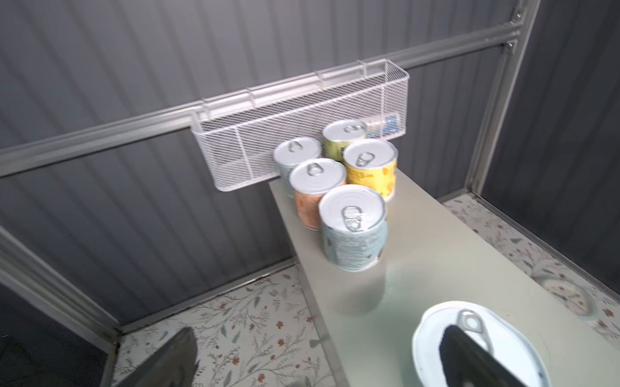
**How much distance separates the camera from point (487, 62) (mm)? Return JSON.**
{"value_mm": 646}

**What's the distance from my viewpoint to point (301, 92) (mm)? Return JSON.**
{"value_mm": 517}

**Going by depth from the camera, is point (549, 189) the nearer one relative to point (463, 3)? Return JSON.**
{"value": false}

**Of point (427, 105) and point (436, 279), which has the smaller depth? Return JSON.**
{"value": "point (436, 279)"}

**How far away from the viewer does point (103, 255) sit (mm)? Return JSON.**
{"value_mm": 582}

